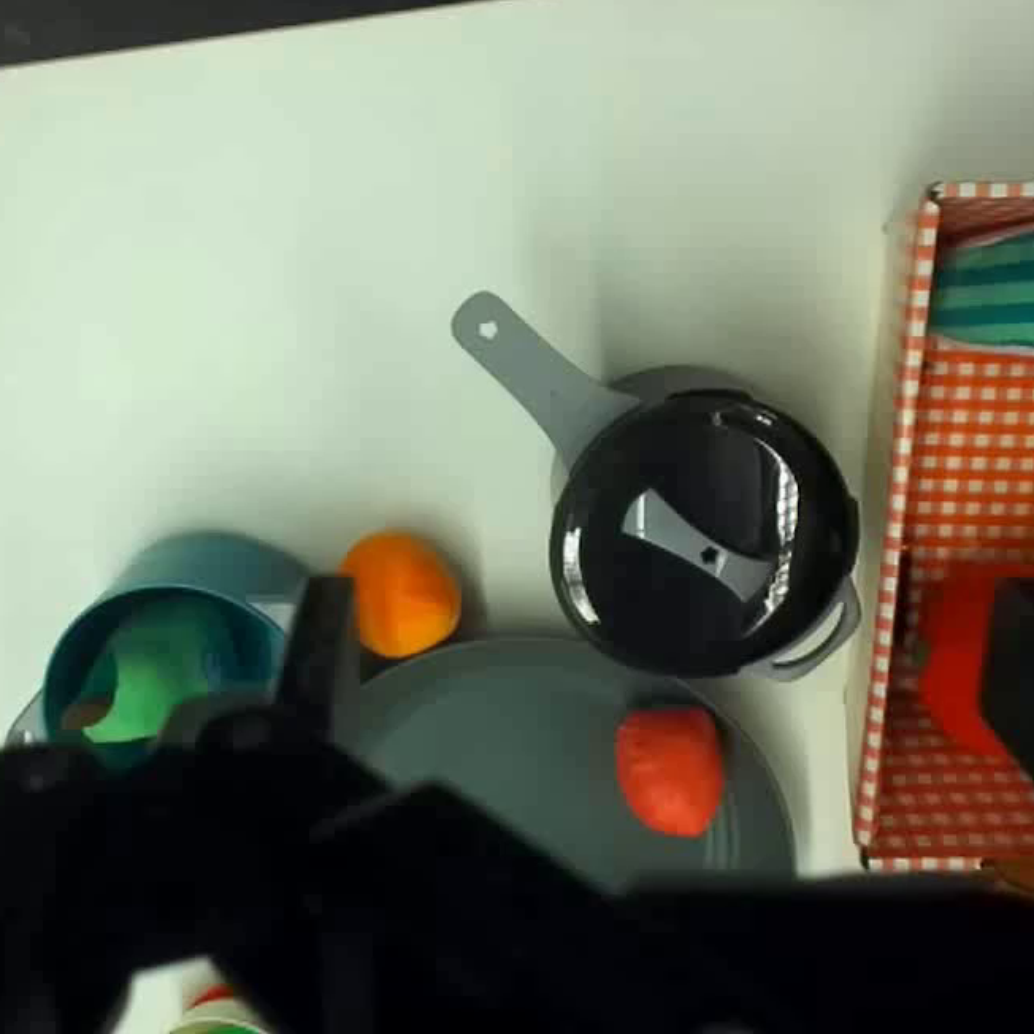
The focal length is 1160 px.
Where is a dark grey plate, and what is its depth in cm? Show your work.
Location: (489, 719)
Opposite edges: (402, 664), (793, 860)
Apparent span = √((793 - 402)² + (860 - 664)²) = 437 px
Real span ≈ 20.7 cm
Depth = focal length · real span / apparent span = 1160 · 20.7 / 437 = 54.9 cm
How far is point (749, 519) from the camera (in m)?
0.443
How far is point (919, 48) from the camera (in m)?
0.481
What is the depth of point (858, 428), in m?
0.523
